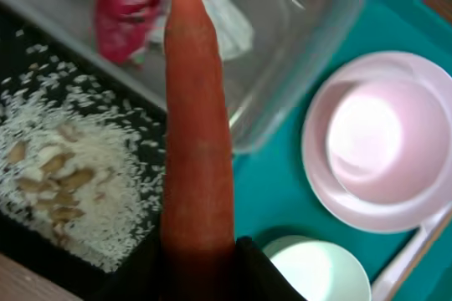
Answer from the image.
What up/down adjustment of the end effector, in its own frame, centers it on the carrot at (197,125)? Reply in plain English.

In the gripper frame, the vertical correction needed to align with the carrot at (197,125) is 4.1 centimeters up.

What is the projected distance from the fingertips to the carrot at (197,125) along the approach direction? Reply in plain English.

The along-axis distance from the fingertips to the carrot at (197,125) works out to 1.1 centimeters.

